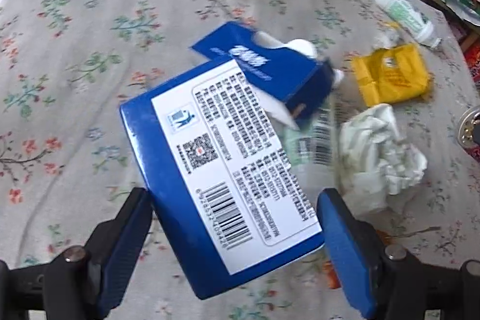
grip width for the torn blue biscuit box @ <234, 213> - 5 cm
distance from camera to the torn blue biscuit box @ <234, 213> - 10 cm
